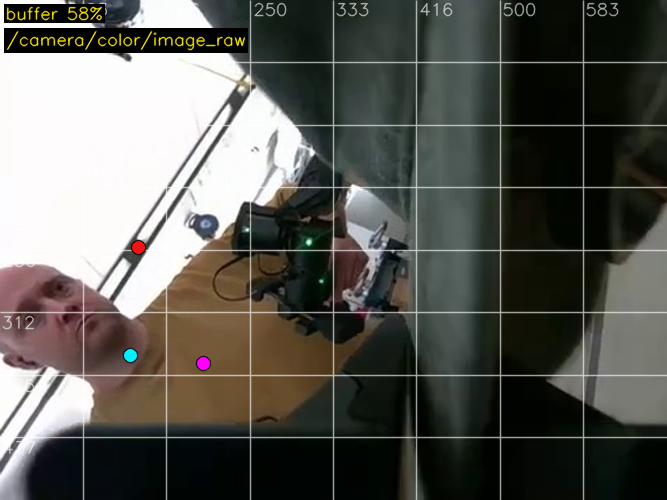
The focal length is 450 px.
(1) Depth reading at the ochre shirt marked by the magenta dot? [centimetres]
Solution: Close to 81.4 cm.
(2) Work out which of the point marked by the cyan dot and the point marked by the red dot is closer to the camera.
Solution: Closer: the point marked by the cyan dot
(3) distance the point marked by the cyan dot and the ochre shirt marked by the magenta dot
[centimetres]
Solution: About 14.2 cm, straight-line.
